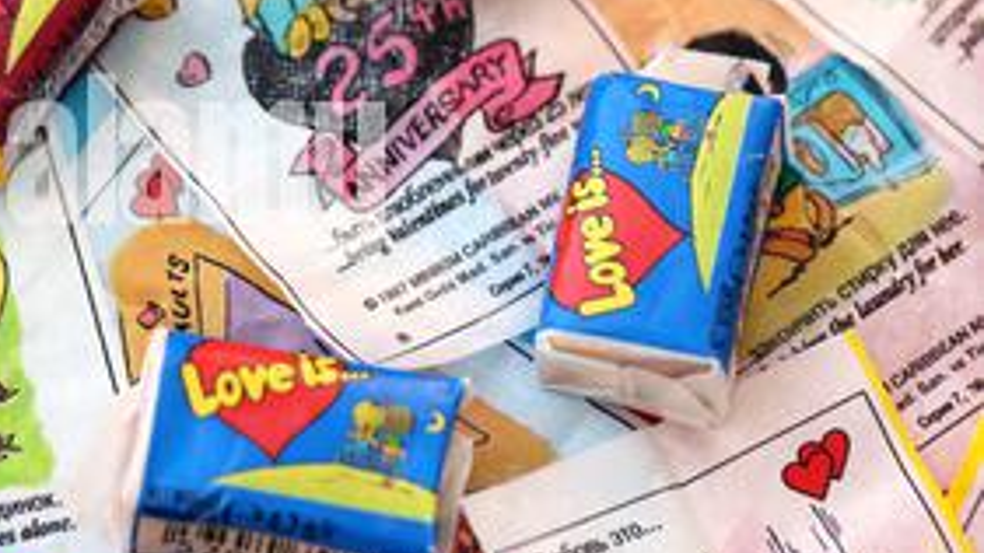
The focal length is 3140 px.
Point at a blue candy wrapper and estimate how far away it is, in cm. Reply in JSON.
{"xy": [660, 246], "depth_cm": 22.6}
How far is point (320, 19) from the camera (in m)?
0.246
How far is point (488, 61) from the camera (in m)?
0.245
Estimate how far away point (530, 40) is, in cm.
24.6
